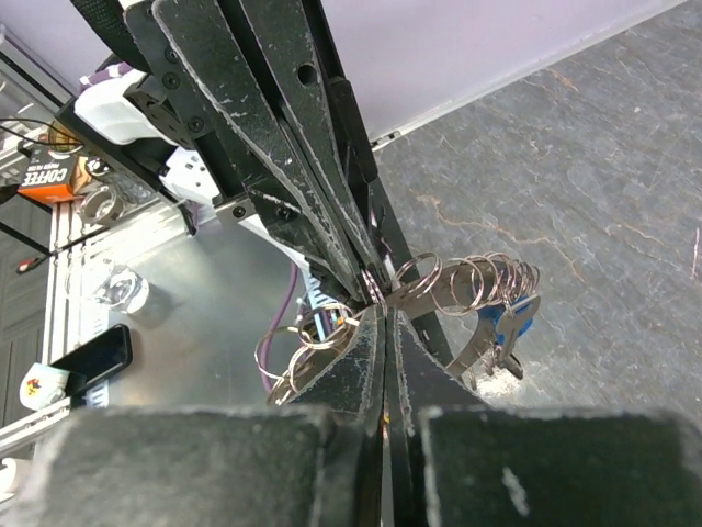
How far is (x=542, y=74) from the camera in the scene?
71.9 centimetres

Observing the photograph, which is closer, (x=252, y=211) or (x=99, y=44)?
(x=252, y=211)

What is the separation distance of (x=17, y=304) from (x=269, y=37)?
96.86 inches

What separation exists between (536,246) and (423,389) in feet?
1.845

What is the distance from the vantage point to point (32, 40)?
58.8 cm

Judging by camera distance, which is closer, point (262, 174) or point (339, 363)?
point (339, 363)

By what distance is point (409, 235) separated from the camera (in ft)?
2.212

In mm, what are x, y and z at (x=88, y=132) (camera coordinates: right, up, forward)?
(-260, 131, 493)

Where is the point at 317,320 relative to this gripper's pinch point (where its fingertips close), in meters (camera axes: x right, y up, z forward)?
(-0.055, -0.059, 0.505)

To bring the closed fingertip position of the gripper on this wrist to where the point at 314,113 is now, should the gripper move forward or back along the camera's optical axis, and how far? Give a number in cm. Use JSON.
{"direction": "forward", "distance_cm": 2.3}

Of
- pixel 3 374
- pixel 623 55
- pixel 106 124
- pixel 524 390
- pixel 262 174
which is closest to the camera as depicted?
pixel 262 174

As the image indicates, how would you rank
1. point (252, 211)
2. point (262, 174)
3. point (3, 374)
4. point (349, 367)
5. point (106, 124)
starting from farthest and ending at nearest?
point (3, 374) → point (106, 124) → point (252, 211) → point (262, 174) → point (349, 367)

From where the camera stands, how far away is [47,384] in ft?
2.398

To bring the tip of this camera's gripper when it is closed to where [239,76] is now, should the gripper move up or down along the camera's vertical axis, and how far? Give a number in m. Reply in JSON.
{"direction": "up", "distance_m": 0.084}

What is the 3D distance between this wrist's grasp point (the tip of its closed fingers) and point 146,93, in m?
0.260

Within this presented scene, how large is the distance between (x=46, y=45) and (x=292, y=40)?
0.573 m

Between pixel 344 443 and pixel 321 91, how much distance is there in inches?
6.06

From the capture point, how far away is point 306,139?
0.170 metres

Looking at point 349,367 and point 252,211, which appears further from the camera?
point 252,211

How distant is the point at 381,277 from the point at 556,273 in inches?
18.76

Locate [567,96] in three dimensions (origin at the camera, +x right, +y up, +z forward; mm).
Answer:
(327, 253, 684)

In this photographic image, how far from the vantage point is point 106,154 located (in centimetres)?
51.0

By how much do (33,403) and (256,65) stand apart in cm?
75.2

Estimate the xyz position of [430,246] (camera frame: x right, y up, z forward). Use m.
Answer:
(0.112, 0.024, 0.652)

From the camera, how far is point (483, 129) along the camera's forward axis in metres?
0.712

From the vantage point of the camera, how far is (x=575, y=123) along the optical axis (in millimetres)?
658

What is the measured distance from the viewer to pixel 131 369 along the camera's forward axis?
2.423ft
